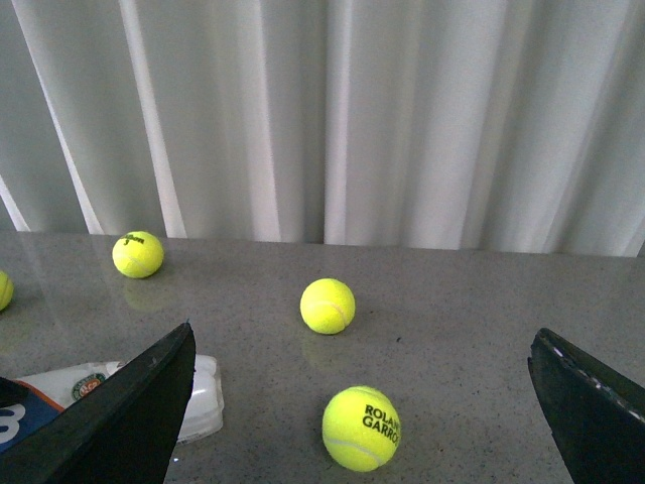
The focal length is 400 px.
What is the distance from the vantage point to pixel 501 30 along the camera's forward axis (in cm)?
51.3

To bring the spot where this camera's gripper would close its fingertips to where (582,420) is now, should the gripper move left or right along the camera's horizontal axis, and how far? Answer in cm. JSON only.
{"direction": "right", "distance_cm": 4.5}

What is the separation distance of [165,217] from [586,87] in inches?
26.62

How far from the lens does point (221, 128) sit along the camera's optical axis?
642 millimetres

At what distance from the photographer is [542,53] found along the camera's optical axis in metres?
0.561

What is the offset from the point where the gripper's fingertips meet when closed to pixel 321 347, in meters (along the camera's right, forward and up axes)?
(-0.009, 0.384, -0.099)

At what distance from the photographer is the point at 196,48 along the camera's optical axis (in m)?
0.565

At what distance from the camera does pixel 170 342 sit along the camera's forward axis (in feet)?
0.292

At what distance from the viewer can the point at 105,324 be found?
51.7 cm

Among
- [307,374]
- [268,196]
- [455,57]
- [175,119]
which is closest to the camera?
[307,374]

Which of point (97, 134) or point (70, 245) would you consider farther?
point (70, 245)

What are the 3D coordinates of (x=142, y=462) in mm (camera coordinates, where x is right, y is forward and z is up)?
(-35, 78, -42)

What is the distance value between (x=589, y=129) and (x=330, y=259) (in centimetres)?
43.5

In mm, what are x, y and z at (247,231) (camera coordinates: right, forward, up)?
(-139, 740, 28)

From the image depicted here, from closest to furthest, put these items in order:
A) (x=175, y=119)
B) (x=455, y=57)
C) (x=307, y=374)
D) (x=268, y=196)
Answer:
(x=307, y=374) → (x=455, y=57) → (x=175, y=119) → (x=268, y=196)

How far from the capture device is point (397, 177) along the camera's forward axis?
26.43 inches

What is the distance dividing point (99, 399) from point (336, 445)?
299mm

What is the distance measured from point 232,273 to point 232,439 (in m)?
0.288

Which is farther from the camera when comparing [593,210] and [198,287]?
[593,210]

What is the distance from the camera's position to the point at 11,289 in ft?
1.789

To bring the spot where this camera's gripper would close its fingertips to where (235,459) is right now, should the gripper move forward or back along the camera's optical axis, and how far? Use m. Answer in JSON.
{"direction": "forward", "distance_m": 0.257}

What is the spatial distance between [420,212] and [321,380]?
14.31 inches

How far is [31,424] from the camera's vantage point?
31.4 cm

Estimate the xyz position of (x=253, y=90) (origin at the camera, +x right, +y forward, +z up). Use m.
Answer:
(-0.100, 0.576, 0.225)

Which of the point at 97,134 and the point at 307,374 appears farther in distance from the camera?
the point at 97,134

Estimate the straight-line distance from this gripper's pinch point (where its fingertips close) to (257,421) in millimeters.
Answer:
335

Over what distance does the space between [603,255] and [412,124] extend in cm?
42.5
